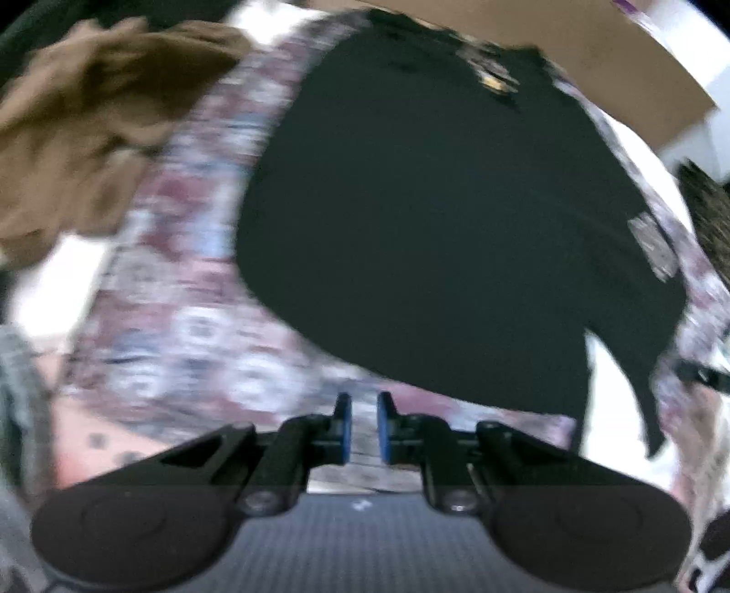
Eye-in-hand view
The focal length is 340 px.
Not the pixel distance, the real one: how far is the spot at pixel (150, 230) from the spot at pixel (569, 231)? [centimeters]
Straight line: 33.6 centimeters.

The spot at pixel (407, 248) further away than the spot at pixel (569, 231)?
No

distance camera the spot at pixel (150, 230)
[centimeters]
The depth is 18.9 centimeters.

